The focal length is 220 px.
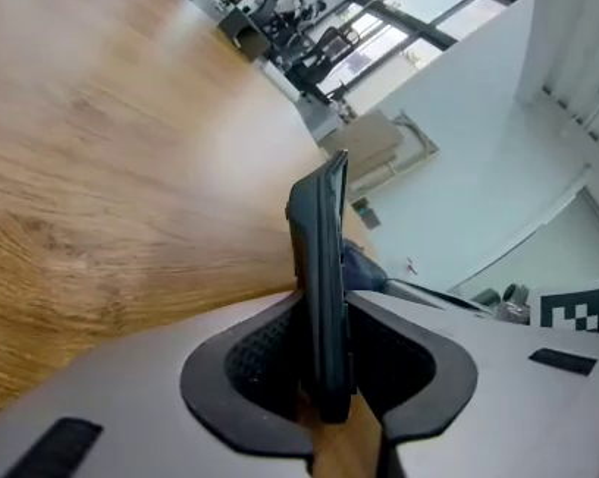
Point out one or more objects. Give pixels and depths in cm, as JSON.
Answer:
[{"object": "calculator", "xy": [320, 248], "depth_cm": 9.7}]

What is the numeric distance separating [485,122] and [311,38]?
13.322 feet

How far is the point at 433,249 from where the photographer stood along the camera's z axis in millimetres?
2150

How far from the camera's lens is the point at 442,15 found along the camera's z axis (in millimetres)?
2090

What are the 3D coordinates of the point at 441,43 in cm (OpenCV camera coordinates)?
(224.7, -297.5, 219.2)

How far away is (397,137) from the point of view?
88.14 inches

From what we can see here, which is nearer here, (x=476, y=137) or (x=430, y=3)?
(x=476, y=137)

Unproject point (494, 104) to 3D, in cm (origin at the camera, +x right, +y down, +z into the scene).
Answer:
(225.1, -141.7, 168.1)

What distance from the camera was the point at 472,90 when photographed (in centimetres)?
180.6

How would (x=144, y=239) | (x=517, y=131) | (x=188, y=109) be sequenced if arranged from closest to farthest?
(x=144, y=239), (x=188, y=109), (x=517, y=131)

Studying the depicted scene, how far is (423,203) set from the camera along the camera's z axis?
220.7cm

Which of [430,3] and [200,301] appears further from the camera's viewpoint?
[430,3]

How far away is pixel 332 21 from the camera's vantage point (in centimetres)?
338.4

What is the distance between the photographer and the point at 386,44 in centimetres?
274.7

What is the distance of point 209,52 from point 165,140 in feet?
1.028

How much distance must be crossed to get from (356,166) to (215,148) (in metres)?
2.379

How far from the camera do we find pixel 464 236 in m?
1.980

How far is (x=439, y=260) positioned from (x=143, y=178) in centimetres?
254.1
